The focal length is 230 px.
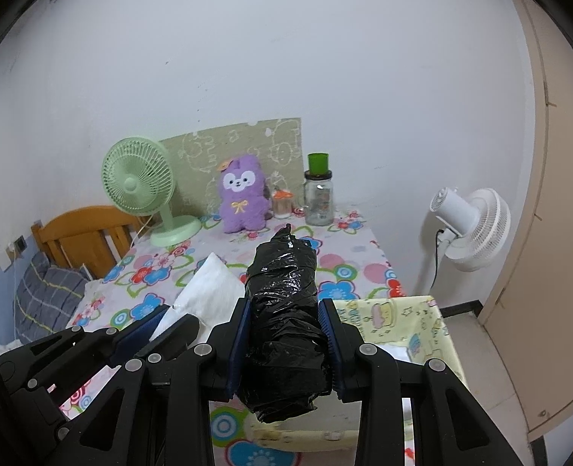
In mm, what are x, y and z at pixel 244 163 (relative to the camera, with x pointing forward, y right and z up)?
(647, -121, 201)

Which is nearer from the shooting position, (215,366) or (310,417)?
(215,366)

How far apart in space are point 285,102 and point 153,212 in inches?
18.57

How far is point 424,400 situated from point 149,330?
140 mm

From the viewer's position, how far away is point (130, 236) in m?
0.791

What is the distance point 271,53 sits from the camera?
0.519 m

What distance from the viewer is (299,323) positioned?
9.8 centimetres

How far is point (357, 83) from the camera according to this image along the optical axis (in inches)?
21.97

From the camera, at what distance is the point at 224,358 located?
7.3cm

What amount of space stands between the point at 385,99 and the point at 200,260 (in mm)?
684

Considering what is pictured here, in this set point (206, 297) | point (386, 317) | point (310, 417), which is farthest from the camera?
point (386, 317)

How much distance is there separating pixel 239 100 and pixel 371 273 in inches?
22.62

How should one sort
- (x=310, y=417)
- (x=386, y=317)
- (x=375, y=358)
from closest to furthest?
(x=375, y=358)
(x=310, y=417)
(x=386, y=317)

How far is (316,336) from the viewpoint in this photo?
0.092 meters

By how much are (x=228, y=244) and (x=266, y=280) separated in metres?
0.480

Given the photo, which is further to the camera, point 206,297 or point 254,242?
point 254,242

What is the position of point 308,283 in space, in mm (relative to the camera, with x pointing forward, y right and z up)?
(120, 12, -26)

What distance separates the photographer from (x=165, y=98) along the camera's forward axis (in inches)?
22.37

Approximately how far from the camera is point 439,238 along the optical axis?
0.621m

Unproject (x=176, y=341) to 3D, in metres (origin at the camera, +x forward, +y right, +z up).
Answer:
(0.107, -0.060, -0.058)

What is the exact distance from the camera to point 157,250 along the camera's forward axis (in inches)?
23.18

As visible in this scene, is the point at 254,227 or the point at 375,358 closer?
the point at 375,358

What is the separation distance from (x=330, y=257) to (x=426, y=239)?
0.545 meters
